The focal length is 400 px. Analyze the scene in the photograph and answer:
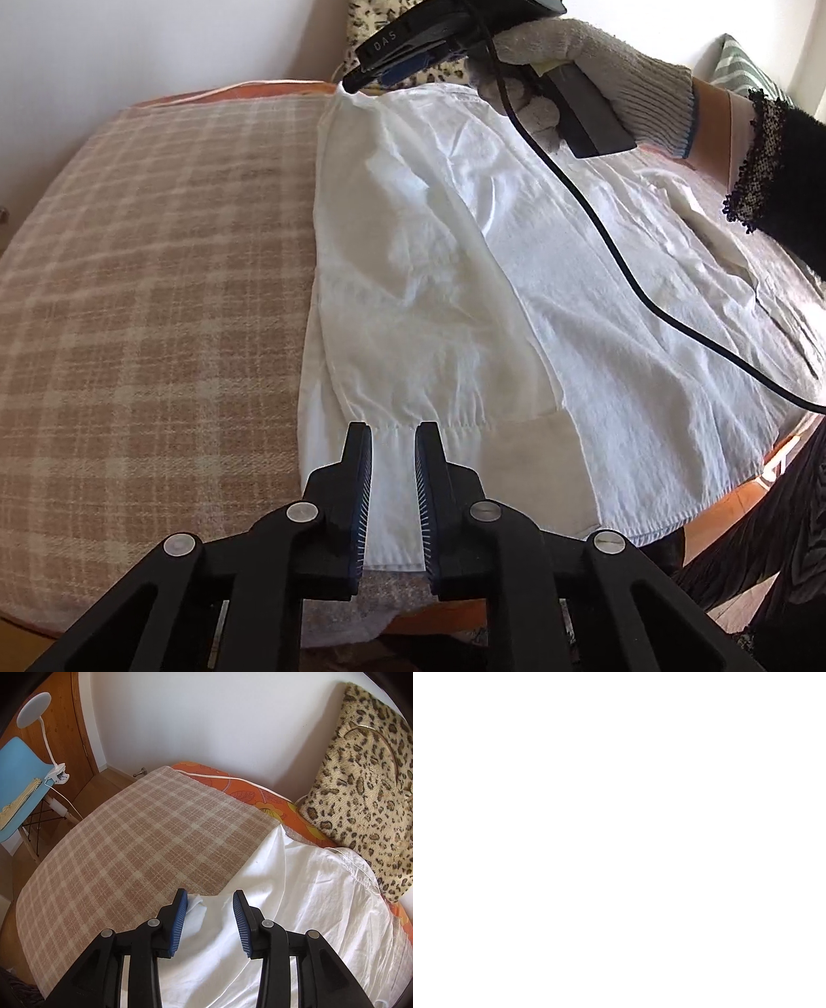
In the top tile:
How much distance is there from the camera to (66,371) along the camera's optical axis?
152 millimetres

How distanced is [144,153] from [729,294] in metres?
0.595

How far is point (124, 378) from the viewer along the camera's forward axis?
0.524 feet

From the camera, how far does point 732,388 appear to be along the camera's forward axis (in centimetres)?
22.5

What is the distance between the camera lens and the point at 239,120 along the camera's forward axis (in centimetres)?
36.6

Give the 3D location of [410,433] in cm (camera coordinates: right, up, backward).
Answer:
(-0.1, -4.1, -16.4)

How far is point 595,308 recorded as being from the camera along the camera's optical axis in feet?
0.812

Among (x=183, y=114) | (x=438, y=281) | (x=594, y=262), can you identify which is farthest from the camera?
(x=183, y=114)

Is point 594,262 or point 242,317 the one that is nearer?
point 242,317

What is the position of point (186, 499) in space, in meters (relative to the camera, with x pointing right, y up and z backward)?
(-0.091, -0.067, -0.134)

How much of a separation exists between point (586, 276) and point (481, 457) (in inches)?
6.76

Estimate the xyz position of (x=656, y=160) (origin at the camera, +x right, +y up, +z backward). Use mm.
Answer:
(466, 326, -602)

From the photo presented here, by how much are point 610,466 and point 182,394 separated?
0.209 m

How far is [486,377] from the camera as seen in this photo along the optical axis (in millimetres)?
188

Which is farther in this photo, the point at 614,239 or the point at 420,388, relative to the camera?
the point at 614,239

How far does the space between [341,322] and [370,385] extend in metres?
0.038

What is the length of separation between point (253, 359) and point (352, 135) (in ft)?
0.803

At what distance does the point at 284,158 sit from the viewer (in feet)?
1.024

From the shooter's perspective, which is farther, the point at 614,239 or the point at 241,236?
the point at 614,239

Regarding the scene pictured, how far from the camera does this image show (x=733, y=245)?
363 millimetres

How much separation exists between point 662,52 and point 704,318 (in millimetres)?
778

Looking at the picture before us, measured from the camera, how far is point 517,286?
0.244 meters

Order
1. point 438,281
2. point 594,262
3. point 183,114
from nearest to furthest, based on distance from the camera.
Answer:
point 438,281, point 594,262, point 183,114
